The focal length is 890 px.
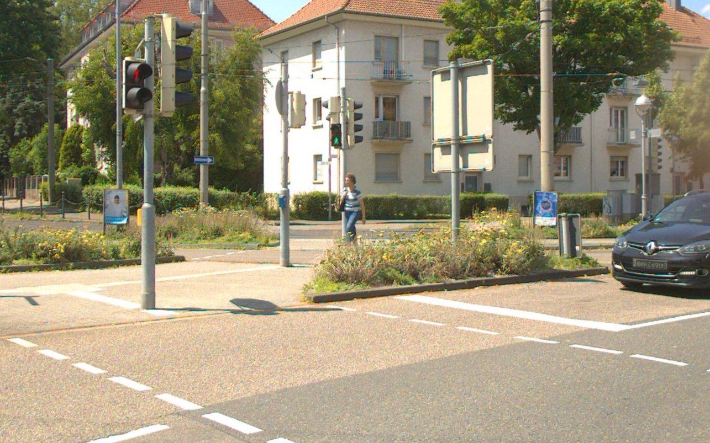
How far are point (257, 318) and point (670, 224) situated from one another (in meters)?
6.92

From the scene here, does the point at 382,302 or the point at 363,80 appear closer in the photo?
the point at 382,302

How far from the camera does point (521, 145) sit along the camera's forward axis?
50716mm

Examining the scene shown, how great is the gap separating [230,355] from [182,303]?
3.25 metres

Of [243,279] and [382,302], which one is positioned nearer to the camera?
[382,302]

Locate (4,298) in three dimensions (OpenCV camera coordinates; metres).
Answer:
(-4.43, 0.92, 11.25)

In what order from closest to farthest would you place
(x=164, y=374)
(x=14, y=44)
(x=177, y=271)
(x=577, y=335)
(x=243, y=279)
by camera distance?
(x=164, y=374) < (x=577, y=335) < (x=243, y=279) < (x=177, y=271) < (x=14, y=44)

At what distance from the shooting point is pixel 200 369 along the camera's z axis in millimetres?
7267

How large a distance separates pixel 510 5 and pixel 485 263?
72.8 ft

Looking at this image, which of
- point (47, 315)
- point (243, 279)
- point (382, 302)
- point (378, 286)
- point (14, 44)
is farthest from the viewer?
point (14, 44)

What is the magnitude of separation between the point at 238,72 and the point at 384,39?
951cm

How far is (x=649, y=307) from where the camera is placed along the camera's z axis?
11556 millimetres

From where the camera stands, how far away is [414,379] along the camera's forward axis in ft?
22.7

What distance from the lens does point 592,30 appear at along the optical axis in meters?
34.0

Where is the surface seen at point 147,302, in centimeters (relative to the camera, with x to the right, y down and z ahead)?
(-243, 90, 1046)

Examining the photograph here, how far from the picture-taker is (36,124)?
69727 millimetres

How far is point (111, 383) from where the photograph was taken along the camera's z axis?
22.8 ft

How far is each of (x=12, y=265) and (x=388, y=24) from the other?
1343 inches

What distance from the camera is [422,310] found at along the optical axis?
10.8 metres

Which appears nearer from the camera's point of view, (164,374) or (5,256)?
(164,374)

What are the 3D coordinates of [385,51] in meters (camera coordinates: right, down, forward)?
(1.57, -8.46, 46.18)

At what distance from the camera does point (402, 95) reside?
1836 inches

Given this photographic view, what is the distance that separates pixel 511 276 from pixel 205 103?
24.6 metres
